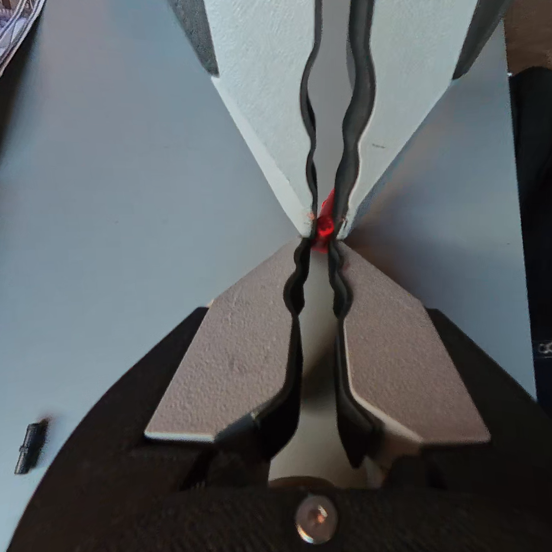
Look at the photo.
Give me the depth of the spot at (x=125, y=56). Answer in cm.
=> ~18.0 centimeters
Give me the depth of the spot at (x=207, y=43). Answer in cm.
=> ~8.3 centimeters
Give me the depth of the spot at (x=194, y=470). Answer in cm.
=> ~6.2 centimeters
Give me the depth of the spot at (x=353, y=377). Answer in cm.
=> ~7.4 centimeters
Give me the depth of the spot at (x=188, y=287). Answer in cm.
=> ~15.1 centimeters
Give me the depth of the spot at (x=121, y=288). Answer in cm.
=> ~15.2 centimeters
